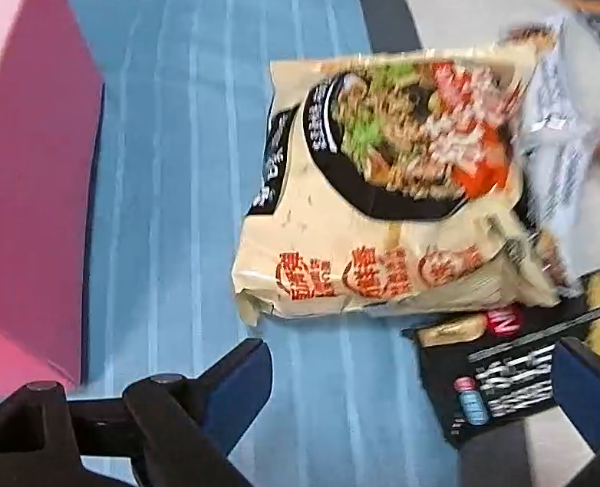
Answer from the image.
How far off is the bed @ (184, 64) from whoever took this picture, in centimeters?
36.3 cm.

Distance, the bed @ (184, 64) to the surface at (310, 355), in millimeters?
212 mm.

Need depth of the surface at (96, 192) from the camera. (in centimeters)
32.5 cm.

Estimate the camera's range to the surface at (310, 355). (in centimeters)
26.5 cm.

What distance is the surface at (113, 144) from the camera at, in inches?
13.4 in.

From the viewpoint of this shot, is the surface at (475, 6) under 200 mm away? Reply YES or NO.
NO.

